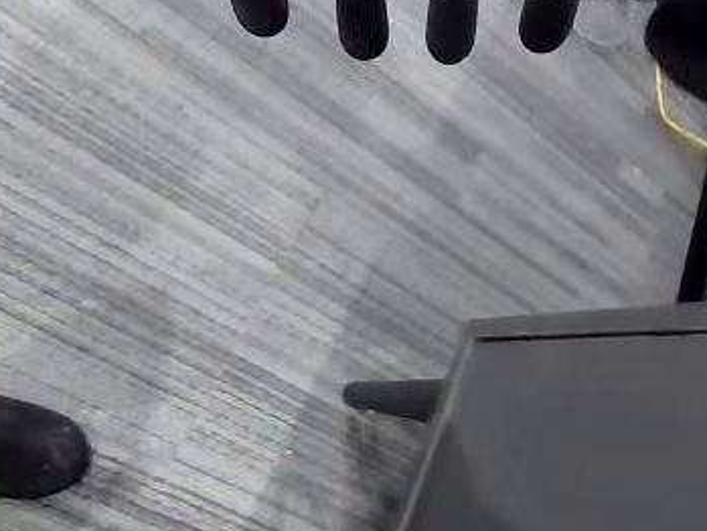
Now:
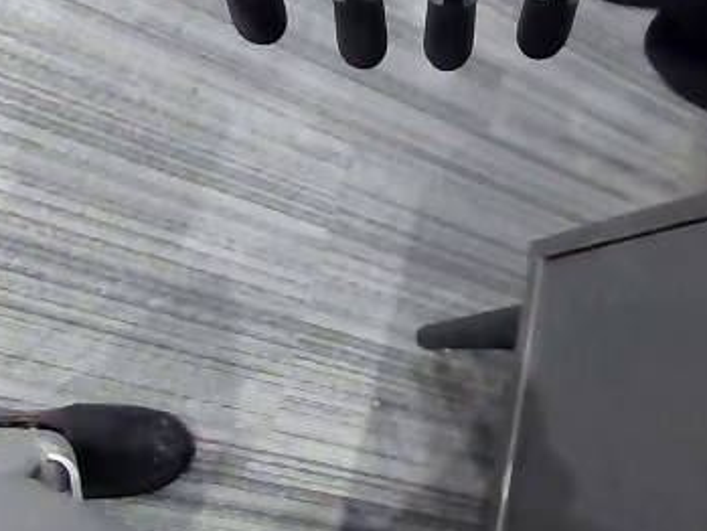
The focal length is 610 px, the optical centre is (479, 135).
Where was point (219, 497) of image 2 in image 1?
[103, 518]
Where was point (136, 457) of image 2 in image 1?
[27, 458]
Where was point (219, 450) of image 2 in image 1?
[115, 470]
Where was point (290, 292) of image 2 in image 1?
[225, 321]
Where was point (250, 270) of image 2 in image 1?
[190, 291]
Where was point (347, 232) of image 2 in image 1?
[296, 270]
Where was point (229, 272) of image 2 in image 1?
[170, 289]
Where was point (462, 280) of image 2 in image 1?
[401, 344]
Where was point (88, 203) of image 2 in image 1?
[45, 193]
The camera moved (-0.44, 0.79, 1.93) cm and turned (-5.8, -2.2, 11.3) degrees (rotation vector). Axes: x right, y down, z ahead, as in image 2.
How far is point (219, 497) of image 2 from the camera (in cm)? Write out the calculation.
In image 1: (103, 518)
Lens distortion: small
Corrected for the turn = (103, 518) rotated by (5.8, 2.2, -11.3) degrees = (225, 488)
Shift in y = 488 − 497 = -9 px, too small to triangulate
Estimated depth ≈ 53.3 cm
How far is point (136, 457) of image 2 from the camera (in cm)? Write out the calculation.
In image 1: (27, 458)
Lens distortion: small
Corrected for the turn = (27, 458) rotated by (5.8, 2.2, -11.3) degrees = (144, 449)
Shift in x = 144 − 136 = 8 px, too small to triangulate
Estimated depth ≈ 50.3 cm
